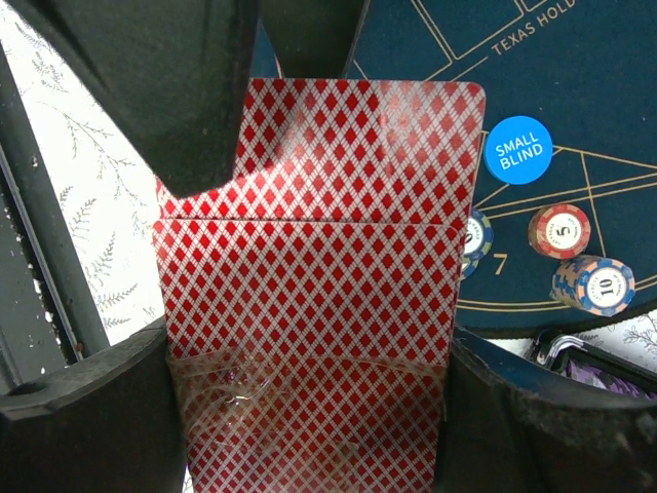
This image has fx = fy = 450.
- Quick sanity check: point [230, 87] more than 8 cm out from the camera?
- No
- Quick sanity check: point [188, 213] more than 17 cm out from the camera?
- No
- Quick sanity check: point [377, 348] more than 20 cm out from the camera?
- No
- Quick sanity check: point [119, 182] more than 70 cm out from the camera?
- No
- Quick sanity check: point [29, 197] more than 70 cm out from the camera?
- No
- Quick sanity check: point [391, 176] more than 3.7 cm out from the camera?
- Yes
